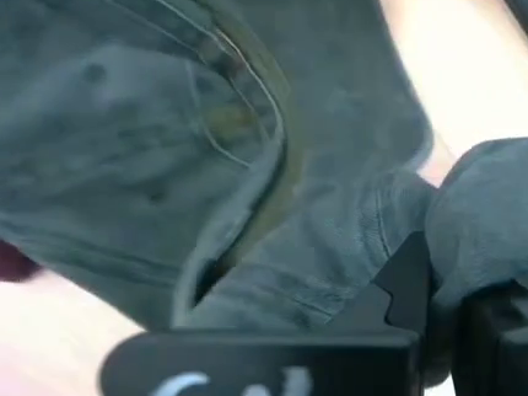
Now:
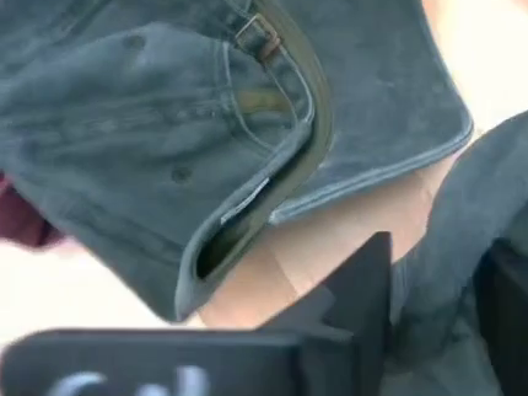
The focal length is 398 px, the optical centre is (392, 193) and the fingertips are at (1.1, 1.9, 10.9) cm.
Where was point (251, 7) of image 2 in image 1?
[211, 24]
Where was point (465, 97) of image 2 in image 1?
[426, 103]
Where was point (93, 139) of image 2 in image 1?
[67, 177]
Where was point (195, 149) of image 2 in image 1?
[169, 171]
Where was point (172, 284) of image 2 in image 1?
[164, 305]
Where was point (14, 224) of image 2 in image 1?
out of view
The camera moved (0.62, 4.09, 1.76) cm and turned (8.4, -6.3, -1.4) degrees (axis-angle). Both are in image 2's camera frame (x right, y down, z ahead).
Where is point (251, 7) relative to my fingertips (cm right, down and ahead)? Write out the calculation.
Match in image 1: (211, 24)
Lens distortion: small
Corrected for the turn = (211, 24) rotated by (-8.4, 6.3, 1.4) degrees = (272, 91)
Parallax in y = 91 - 7 = 84 px
Pixels from centre = 91 - 193 = -102 px
Depth = (focal length * move down - pixels from centre * move ahead) / parallax = (398 * 4.09 - (-102) * 1.76) / 84 = (1627.82 - (-179.52)) / 84 = 1807.34 / 84 = 21.5 cm
Right of the camera = (x - centre x) * depth / focal length = (251 - 392) * 21.5 / 398 = -7.6 cm
Down from the camera = (y - centre y) * depth / focal length = (7 - 193) * 21.5 / 398 = -10.0 cm
From the fingertips = (right, down, depth) - fingertips = (-7.6, -10.0, 21.5) - (1.1, 1.9, 10.9) = (-8.7, -11.9, 10.6) cm
Between the fingers? no
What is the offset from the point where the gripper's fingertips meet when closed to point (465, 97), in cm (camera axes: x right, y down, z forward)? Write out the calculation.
Match in image 1: (426, 103)
Lens distortion: small
Corrected for the turn = (426, 103) rotated by (-8.4, 6.3, 1.4) degrees = (471, 163)
Parallax in y = 163 - 97 = 66 px
Pixels from centre = 163 - 193 = -30 px
Depth = (focal length * move down - pixels from centre * move ahead) / parallax = (398 * 4.09 - (-30) * 1.76) / 66 = (1627.82 - (-52.8)) / 66 = 1680.62 / 66 = 25.5 cm
Right of the camera = (x - centre x) * depth / focal length = (465 - 392) * 25.5 / 398 = 4.7 cm
Down from the camera = (y - centre y) * depth / focal length = (97 - 193) * 25.5 / 398 = -6.2 cm
From the fingertips = (right, down, depth) - fingertips = (4.7, -6.2, 25.5) - (1.1, 1.9, 10.9) = (3.6, -8.1, 14.6) cm
Between the fingers? no
